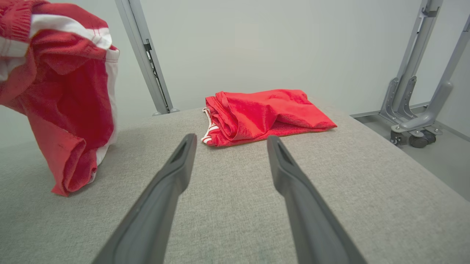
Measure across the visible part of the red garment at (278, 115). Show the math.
True size ≈ 19.9 cm
Opposite edges: (209, 119), (324, 114)
Apparent size = √((324 - 209)² + (119 - 114)²) = 115 px
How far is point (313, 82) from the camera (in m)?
0.738
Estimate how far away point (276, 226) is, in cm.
17.5
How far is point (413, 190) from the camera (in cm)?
19.2
